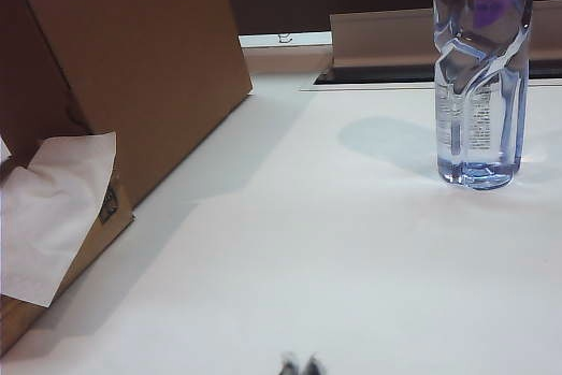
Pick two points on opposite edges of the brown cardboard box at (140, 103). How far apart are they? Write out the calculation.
Real size: about 24.4 cm
Opposite edges: (6, 142), (247, 73)
Size in the image = sqrt((247 - 6)^2 + (142 - 73)^2) = 251 px
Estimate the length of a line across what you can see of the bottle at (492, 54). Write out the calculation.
Real size: about 5.4 cm
Opposite edges: (441, 53), (527, 56)
Size in the image = sqrt((527 - 441)^2 + (56 - 53)^2) = 86 px
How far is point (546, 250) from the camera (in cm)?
30.0
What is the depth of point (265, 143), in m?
0.46
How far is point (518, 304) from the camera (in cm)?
26.9
